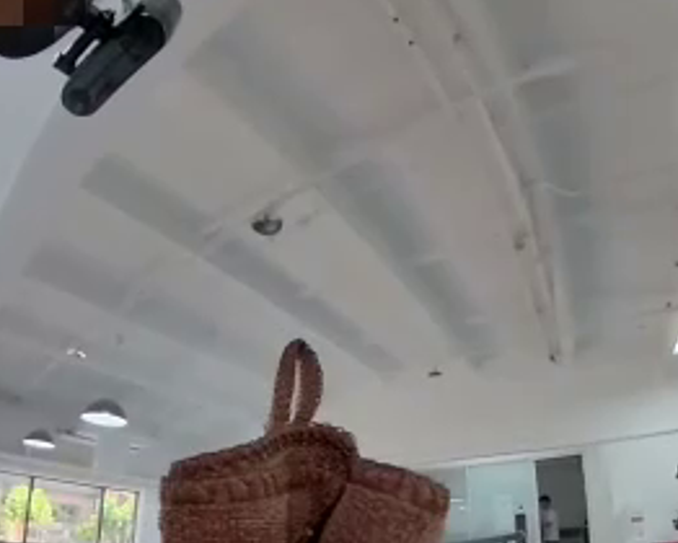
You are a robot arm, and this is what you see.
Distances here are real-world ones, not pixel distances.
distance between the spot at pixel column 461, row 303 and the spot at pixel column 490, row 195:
1681 mm
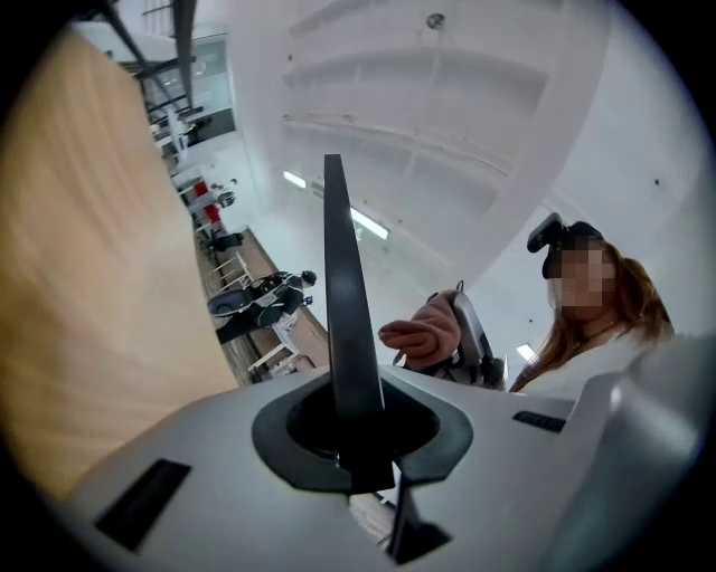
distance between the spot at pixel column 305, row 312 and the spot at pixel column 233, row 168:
4528 mm
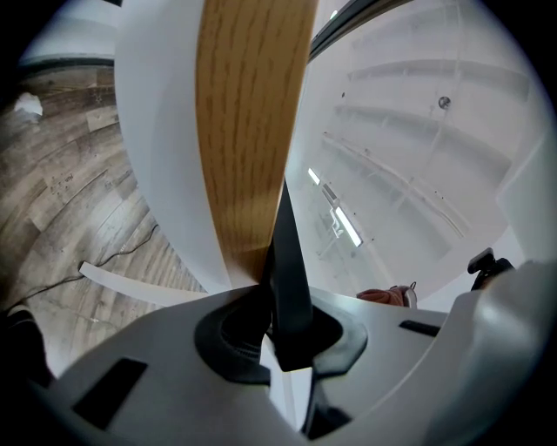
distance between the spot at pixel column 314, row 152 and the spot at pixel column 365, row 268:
4945 mm
